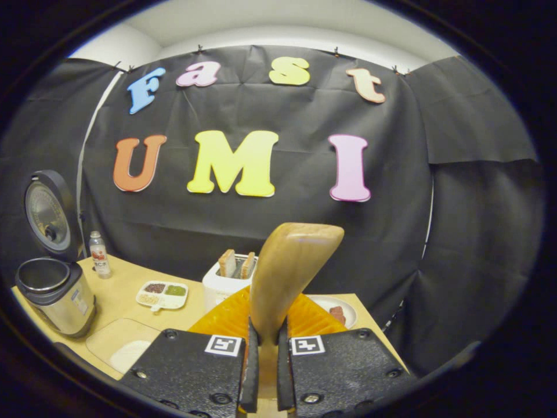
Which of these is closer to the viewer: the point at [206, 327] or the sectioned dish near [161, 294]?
the point at [206, 327]

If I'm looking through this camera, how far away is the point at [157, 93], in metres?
roughly 0.608 metres

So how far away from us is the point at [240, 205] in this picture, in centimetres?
roughly 68.8 centimetres

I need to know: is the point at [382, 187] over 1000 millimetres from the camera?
no

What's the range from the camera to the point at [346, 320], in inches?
roughly 15.9 inches

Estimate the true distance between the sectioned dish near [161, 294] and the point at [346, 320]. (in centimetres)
roughly 55.3 centimetres

